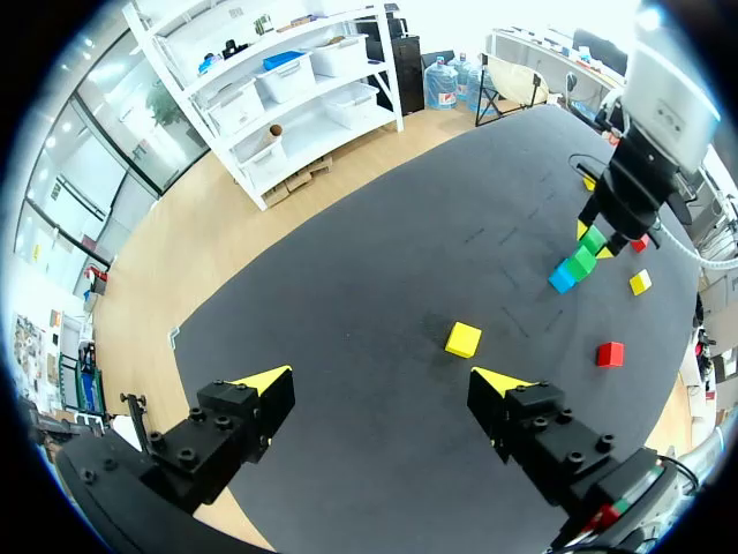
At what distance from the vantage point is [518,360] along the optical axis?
249 millimetres

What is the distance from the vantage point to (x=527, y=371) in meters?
0.242

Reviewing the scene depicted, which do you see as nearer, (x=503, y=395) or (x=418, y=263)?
(x=503, y=395)

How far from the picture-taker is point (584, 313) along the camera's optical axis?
0.822ft

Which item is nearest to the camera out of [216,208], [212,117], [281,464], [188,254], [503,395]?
[503,395]

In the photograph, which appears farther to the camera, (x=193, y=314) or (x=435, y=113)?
(x=435, y=113)

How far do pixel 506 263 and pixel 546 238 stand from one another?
9.0 centimetres

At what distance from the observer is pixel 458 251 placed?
12.42 inches

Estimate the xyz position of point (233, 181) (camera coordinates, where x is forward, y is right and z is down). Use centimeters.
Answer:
(163.2, -121.9, -83.5)

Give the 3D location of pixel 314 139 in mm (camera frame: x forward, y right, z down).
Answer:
(1373, -437, -951)

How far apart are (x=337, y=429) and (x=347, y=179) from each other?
142.3 cm

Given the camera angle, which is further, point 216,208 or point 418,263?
point 216,208

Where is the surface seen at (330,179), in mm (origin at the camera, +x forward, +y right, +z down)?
(1430, -315, -654)

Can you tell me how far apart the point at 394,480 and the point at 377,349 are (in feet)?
0.558

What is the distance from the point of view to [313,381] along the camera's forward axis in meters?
0.278

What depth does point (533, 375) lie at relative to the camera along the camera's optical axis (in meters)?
0.238

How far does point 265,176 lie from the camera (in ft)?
4.167

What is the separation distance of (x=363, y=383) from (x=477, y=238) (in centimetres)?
24.5

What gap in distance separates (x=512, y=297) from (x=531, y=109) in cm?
57.8

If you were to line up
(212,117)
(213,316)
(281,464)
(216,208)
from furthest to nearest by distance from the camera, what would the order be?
(216,208)
(212,117)
(213,316)
(281,464)

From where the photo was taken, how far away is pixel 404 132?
60.02 inches

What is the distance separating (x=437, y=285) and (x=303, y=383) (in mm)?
211

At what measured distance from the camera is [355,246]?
341mm
